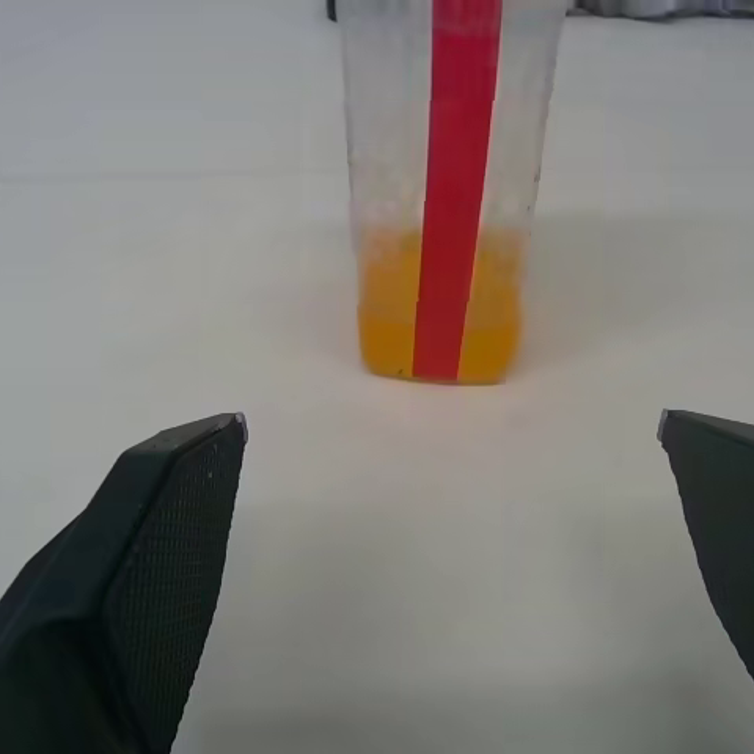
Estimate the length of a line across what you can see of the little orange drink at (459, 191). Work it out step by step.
Actual size ≈ 4.4 cm
Edge pixels: (351, 191), (536, 191)
Size in pixels = 536 - 351 = 185 px
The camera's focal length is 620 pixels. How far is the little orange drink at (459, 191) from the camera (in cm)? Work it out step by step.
Depth = focal length × actual size / size in pixels = 620 × 4.4 / 185 = 14.7 cm
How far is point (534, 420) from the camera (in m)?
0.16
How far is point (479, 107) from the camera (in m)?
0.13
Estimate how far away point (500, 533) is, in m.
0.13
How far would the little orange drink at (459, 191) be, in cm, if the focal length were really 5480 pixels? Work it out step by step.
Depth = focal length × actual size / size in pixels = 5480 × 4.4 / 185 = 130.3 cm
